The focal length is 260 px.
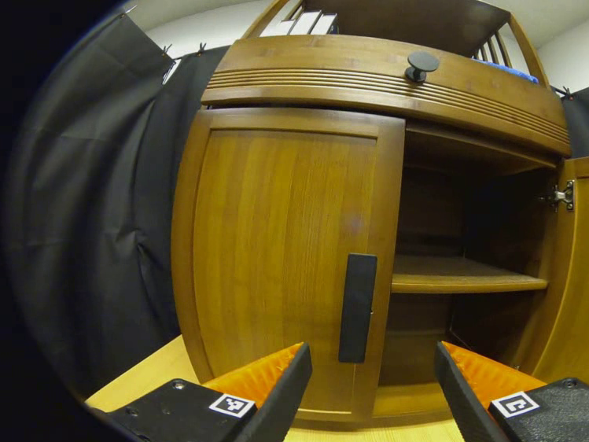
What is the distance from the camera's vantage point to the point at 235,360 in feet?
0.976

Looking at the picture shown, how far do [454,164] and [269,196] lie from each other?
37.8cm

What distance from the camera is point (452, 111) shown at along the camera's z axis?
0.762 feet

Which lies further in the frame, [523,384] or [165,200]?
[165,200]

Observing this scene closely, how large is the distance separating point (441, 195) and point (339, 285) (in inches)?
16.73

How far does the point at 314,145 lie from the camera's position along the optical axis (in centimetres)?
27.4

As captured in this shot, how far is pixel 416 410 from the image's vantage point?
280 millimetres

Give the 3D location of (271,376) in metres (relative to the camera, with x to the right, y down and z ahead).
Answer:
(-0.018, 0.085, 0.104)

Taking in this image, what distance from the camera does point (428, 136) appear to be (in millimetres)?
266

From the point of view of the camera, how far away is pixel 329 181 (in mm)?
273

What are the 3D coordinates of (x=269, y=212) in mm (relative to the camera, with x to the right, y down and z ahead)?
(-29, -10, 283)

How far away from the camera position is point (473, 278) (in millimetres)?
275

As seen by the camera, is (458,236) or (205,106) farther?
(458,236)

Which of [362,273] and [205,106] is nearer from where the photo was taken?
[362,273]

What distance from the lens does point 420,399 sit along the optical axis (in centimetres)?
30.9

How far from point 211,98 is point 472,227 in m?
0.601

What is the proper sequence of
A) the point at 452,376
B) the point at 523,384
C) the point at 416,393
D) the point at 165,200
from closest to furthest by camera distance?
1. the point at 523,384
2. the point at 452,376
3. the point at 416,393
4. the point at 165,200

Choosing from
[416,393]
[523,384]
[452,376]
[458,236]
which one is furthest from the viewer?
[458,236]

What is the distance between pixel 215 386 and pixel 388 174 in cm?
26.9

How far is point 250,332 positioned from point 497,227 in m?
0.485

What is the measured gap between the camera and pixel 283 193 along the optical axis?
28.0cm

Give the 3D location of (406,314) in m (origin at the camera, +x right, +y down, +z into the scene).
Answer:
(0.287, 0.291, 0.585)

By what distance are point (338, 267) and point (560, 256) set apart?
1.017 feet
